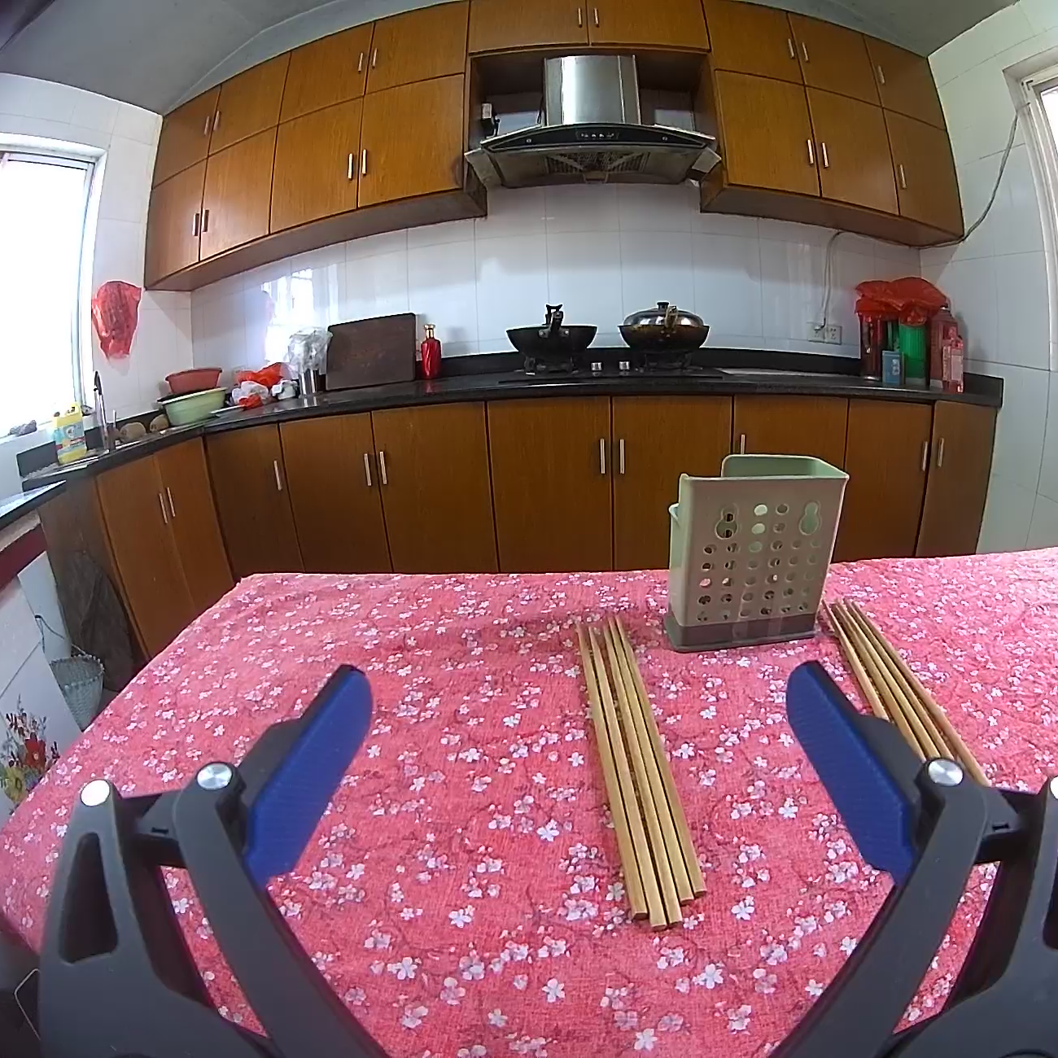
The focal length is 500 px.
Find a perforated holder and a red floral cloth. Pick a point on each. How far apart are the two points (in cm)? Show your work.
Perforated holder: pixel (754, 531), depth: about 35.3 cm
Red floral cloth: pixel (456, 902), depth: about 18.3 cm
Gap across the image: about 25.6 cm
Depth gap = 35.3 - 18.3 = 17.0 cm
Distance = sqrt(gap across the image^2 + depth gap^2) = sqrt(25.6^2 + 17.0^2) = 30.7 cm
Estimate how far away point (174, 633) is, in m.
1.309
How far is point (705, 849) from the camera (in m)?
0.212
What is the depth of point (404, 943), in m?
0.156
